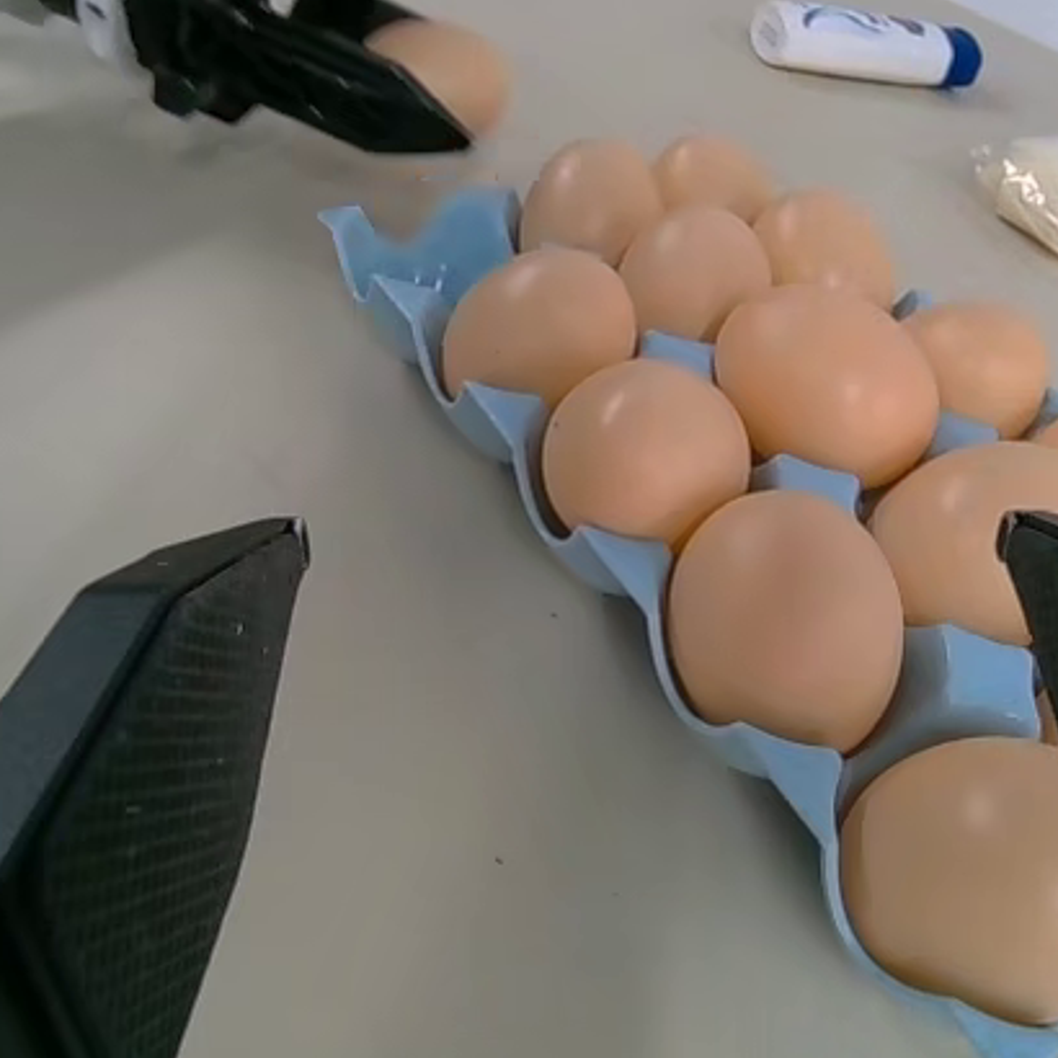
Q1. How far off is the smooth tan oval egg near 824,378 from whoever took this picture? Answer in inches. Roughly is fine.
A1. Roughly 9 inches.

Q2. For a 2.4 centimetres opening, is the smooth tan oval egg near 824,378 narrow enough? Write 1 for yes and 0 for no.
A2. 0

